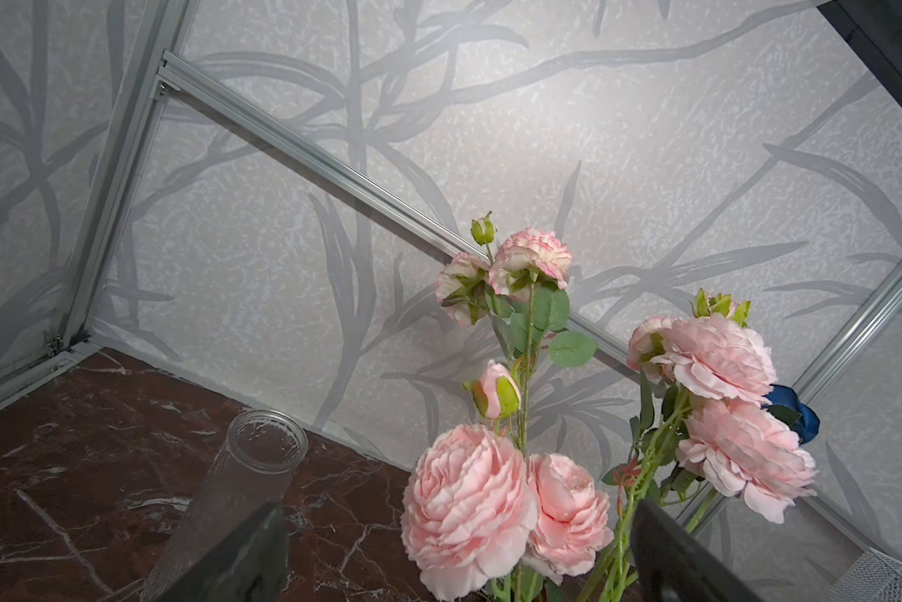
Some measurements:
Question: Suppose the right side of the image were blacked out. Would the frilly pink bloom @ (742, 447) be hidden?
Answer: Yes.

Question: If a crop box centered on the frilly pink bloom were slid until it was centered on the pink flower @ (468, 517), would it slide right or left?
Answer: Left.

